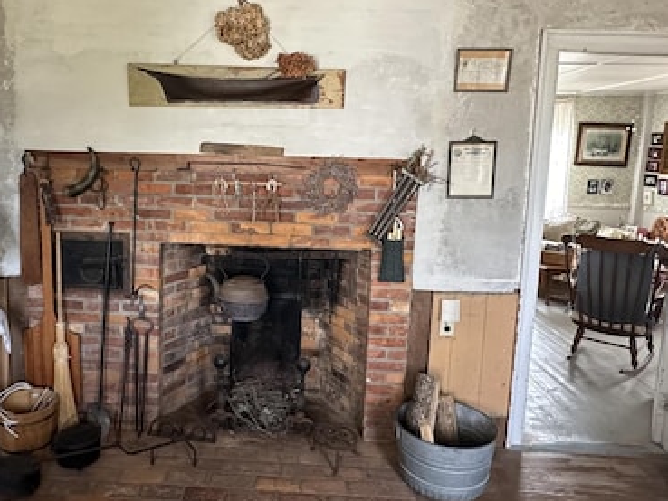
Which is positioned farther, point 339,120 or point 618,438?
point 618,438

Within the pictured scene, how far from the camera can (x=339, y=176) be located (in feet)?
8.57

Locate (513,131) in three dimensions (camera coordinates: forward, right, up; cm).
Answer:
(264, 83, 58)

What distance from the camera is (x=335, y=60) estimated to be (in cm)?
247

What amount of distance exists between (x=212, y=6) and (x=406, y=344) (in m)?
1.91

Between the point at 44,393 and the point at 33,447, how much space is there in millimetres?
259

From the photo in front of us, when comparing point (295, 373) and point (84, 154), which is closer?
point (84, 154)

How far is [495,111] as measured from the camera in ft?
8.58

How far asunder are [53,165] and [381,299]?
1790mm

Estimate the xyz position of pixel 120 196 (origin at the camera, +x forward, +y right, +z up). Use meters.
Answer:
(2.54, -1.09, 0.28)

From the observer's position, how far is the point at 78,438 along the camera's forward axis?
2375 mm

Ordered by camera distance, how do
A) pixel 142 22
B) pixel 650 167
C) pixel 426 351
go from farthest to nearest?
pixel 650 167 → pixel 426 351 → pixel 142 22

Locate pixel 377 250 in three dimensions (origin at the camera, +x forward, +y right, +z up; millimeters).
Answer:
(2705, 198, 7)

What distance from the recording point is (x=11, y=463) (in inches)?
85.5

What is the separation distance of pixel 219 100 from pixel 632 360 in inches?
140

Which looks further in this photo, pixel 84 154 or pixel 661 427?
pixel 661 427

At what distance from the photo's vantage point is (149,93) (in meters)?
2.40

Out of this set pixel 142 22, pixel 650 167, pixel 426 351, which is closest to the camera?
pixel 142 22

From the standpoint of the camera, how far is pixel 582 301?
418 centimetres

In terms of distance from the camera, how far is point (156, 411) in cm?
278

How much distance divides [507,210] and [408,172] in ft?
1.76

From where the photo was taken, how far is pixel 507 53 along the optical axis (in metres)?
2.57

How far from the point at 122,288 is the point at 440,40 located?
6.55ft
